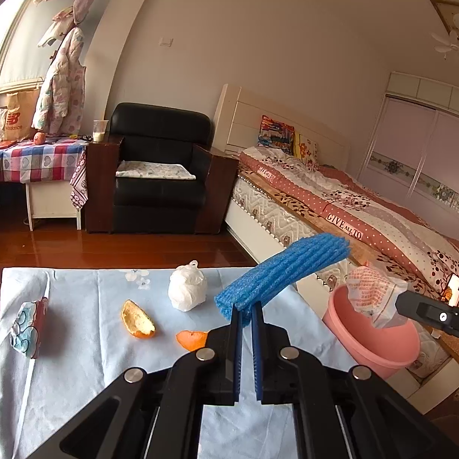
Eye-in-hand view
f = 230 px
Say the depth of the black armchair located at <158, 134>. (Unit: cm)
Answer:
148.0 centimetres
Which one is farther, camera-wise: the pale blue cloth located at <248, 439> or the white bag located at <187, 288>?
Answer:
the white bag
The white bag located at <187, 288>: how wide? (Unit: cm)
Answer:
5.8 centimetres
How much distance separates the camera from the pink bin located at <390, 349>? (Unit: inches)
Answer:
16.8 inches
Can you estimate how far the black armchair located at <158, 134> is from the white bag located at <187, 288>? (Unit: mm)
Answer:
1607 millimetres
